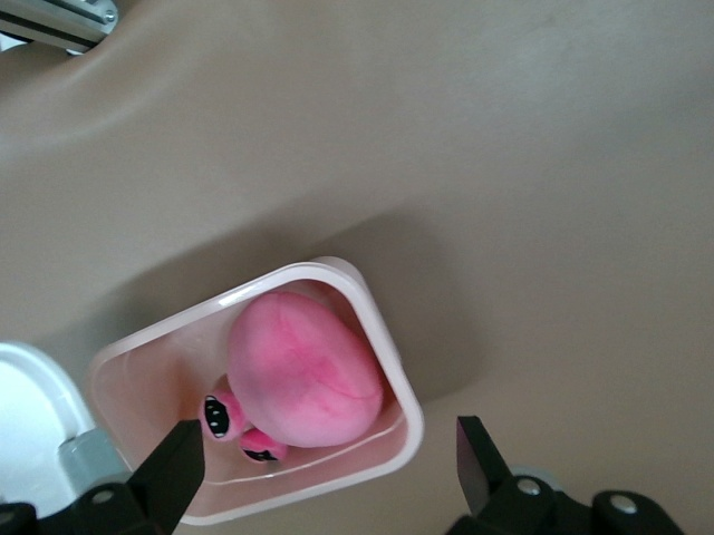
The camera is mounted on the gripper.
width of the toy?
To fit around the toy, the fingers should spread 16.6cm.

